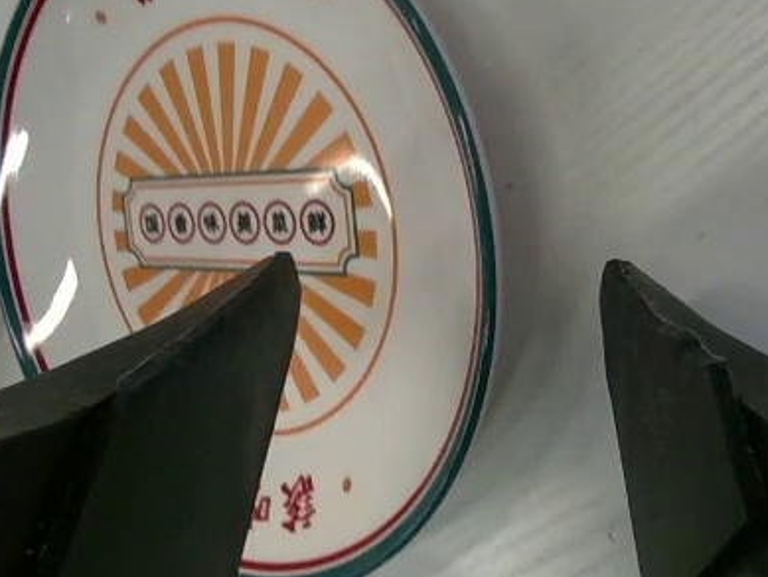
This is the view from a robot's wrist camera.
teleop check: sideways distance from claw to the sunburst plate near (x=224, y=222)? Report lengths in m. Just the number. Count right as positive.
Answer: -0.069
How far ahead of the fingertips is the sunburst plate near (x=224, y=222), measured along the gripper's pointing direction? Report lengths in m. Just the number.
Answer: 0.055
